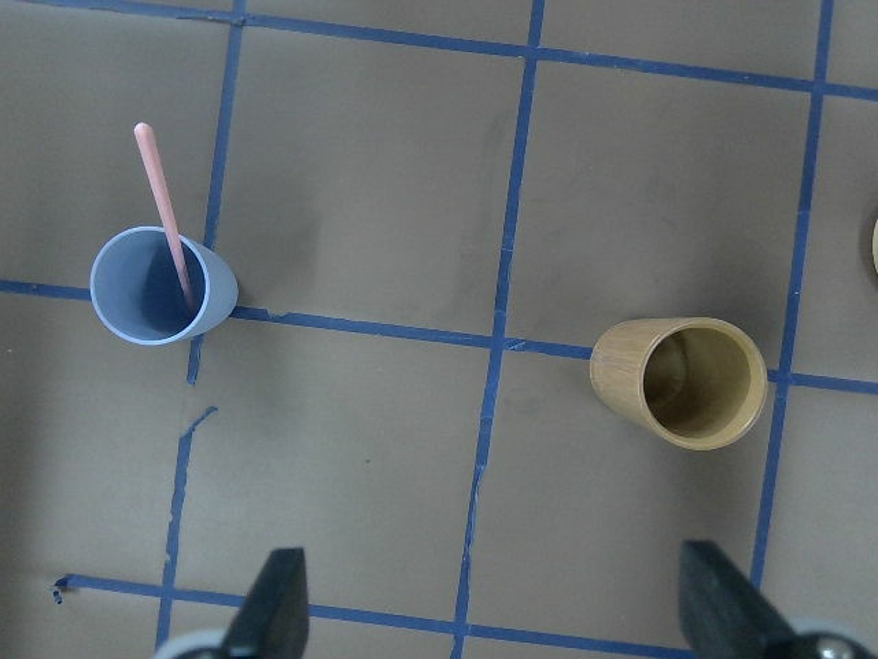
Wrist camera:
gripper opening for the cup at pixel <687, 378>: 0.079 metres
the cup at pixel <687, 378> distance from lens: 0.505 metres
